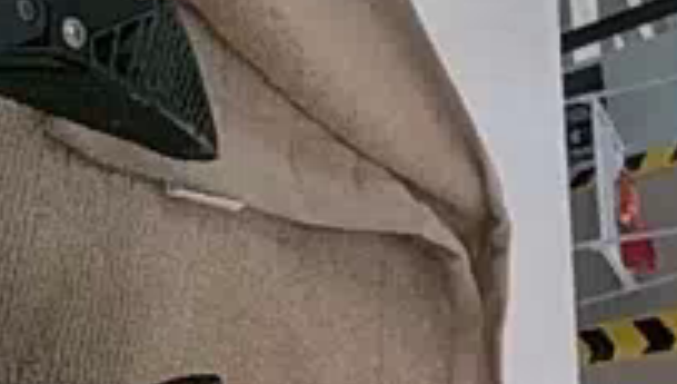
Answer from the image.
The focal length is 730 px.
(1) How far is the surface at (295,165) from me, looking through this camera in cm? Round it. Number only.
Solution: 30
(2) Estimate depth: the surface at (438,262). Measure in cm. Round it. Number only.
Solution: 38
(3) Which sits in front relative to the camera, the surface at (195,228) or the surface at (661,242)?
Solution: surface at (195,228)
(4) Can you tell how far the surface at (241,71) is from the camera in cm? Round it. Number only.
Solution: 29
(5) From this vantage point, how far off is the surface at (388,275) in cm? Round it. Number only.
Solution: 35
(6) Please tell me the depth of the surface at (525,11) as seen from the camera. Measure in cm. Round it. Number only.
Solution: 66
